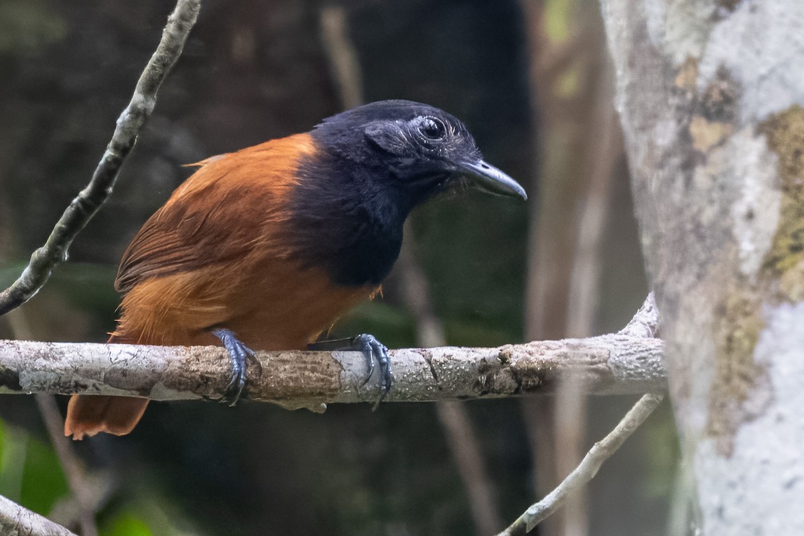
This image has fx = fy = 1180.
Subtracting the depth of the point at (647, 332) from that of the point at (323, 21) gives 6.4 cm.
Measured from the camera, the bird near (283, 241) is 29.7 cm away.
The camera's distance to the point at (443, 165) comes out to 31.8 cm.
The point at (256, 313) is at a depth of 30.7 cm.
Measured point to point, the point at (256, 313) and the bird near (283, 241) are 2.2 cm apart.
